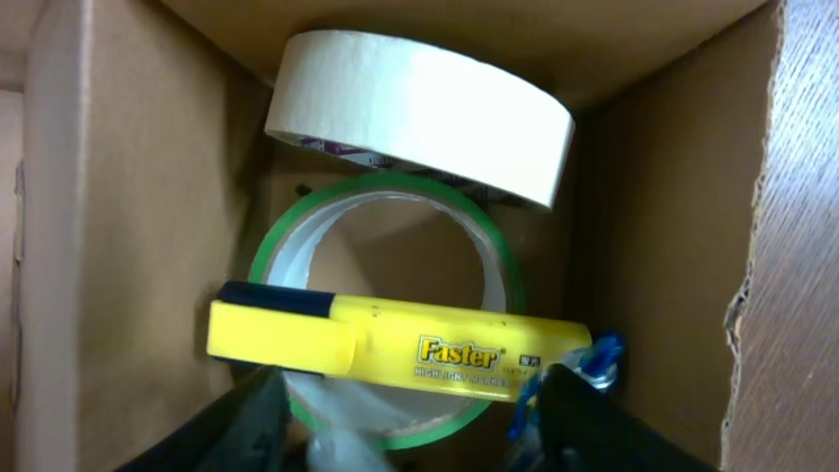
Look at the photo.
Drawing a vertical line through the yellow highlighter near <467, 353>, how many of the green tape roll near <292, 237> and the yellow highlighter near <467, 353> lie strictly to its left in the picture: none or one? one
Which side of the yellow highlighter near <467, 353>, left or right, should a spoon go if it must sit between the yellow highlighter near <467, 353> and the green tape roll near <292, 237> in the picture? left
